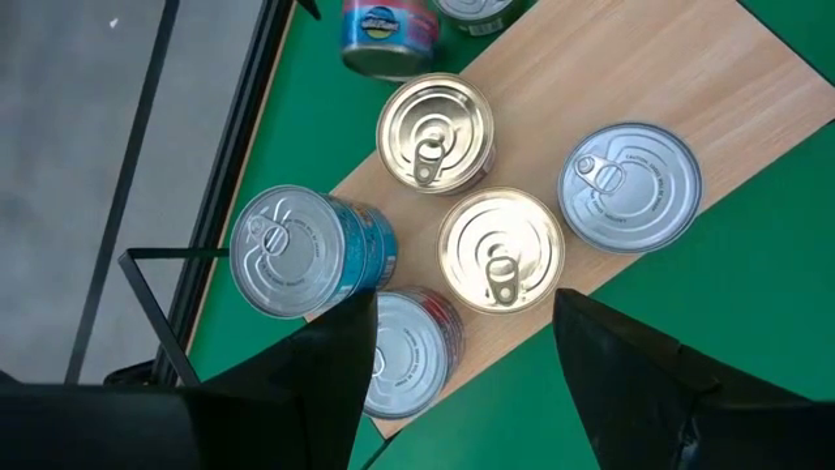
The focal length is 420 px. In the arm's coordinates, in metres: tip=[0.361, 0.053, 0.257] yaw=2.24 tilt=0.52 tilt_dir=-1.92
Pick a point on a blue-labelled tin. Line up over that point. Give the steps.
Blue-labelled tin: pixel (389, 26)
Going straight down, the gripper lands at: (515, 289)
Offset right in the image: about -0.089 m
Offset up in the image: about 0.198 m
Image right, in the arm's axes = (cos(yaw), sin(yaw)) = (cos(2.24), sin(2.24)) = (-0.620, 0.784)
Image up, in the arm's axes = (-sin(yaw), cos(yaw)) = (-0.784, -0.620)
Move = offset right * image right + offset up * image up = -0.089 * (-0.620, 0.784) + 0.198 * (-0.784, -0.620) = (-0.100, -0.193) m
New position = tip + move = (0.361, 0.053) + (-0.100, -0.193) = (0.261, -0.140) m
Distance to move = sqrt((-0.100)^2 + (-0.193)^2) = 0.217 m
Lined up already (within 0.02 m)? 0.217 >= 0.02, so no
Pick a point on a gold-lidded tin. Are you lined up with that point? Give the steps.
Gold-lidded tin: pixel (500, 240)
Going straight down, the gripper lands at: (515, 289)
Offset right in the image: about -0.009 m
Offset up in the image: about 0.032 m
Image right, in the arm's axes = (cos(yaw), sin(yaw)) = (cos(2.24), sin(2.24)) = (-0.620, 0.784)
Image up, in the arm's axes = (-sin(yaw), cos(yaw)) = (-0.784, -0.620)
Move = offset right * image right + offset up * image up = -0.009 * (-0.620, 0.784) + 0.032 * (-0.784, -0.620) = (-0.020, -0.027) m
New position = tip + move = (0.361, 0.053) + (-0.020, -0.027) = (0.341, 0.026) m
Distance to move = sqrt((-0.020)^2 + (-0.027)^2) = 0.034 m
Lined up (within 0.02 m)? 0.034 >= 0.02, so no
